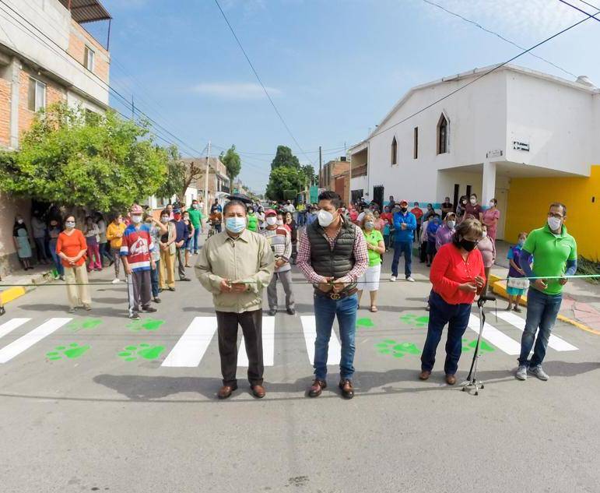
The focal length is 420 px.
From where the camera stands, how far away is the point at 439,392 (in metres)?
4.37

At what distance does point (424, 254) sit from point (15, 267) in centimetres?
1206

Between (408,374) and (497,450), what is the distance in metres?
1.55

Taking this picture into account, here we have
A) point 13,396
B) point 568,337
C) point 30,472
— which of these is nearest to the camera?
point 30,472

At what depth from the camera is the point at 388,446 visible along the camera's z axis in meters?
3.37

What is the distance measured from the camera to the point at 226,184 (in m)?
77.2

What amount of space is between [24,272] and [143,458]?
10358 millimetres

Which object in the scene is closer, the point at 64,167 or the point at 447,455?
the point at 447,455

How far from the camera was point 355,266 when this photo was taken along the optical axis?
4.25 metres

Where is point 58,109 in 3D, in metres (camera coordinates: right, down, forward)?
(-7.36, -4.18, 12.87)

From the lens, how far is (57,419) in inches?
149

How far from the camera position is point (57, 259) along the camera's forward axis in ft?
34.9

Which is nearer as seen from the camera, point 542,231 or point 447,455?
point 447,455

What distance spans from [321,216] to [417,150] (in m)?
16.6

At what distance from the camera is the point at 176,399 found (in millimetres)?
4215

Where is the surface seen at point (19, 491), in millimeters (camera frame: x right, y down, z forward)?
(-1873, 1634, 2811)

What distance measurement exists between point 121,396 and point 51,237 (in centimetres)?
853

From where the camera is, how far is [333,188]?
152 feet

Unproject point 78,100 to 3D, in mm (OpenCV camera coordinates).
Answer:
(-8264, -5451, 15711)

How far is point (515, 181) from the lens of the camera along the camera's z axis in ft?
56.4

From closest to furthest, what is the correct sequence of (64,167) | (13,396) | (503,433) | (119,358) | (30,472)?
(30,472), (503,433), (13,396), (119,358), (64,167)

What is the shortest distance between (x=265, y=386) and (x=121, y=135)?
10.3 metres

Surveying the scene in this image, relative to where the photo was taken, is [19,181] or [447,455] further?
[19,181]
